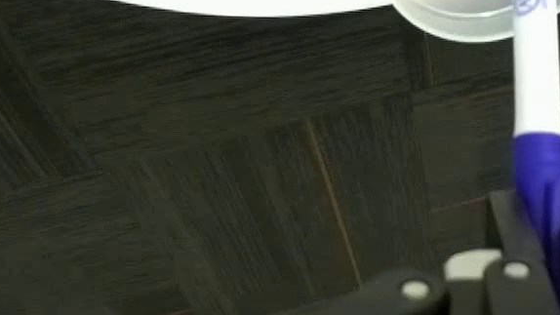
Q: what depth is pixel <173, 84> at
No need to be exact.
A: about 1.4 m
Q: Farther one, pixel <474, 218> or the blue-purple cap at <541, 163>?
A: pixel <474, 218>
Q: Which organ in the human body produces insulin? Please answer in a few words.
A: The pancreas
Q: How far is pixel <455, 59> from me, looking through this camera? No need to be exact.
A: about 1.4 m
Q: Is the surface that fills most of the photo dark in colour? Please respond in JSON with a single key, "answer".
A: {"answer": "yes"}
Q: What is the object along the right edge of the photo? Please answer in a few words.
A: A marker pen
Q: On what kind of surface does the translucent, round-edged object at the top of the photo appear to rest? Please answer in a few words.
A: A dark, wood-patterned surface
